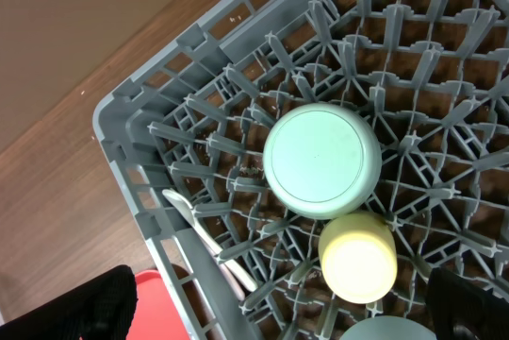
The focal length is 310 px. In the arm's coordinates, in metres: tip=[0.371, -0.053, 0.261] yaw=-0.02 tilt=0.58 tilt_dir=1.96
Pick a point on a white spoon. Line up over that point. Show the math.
White spoon: pixel (182, 204)
Going straight down, the gripper lands at: (332, 231)
Error right in the picture: about -0.178 m
Error up in the picture: about 0.019 m
Picture right, in the arm's axes = (cos(yaw), sin(yaw)) = (cos(-0.02), sin(-0.02)) = (1.000, -0.020)
Picture up, in the arm's axes = (-sin(yaw), cos(yaw)) = (0.020, 1.000)
Move = error right * picture right + error up * picture up = -0.178 * (1.000, -0.020) + 0.019 * (0.020, 1.000) = (-0.178, 0.023) m
Target = tip + move = (0.371, -0.053) + (-0.178, 0.023) = (0.193, -0.030) m
Distance to move = sqrt((-0.178)^2 + 0.023^2) = 0.179 m
Lined up to begin with (within 0.02 m)? 0.179 >= 0.02, so no
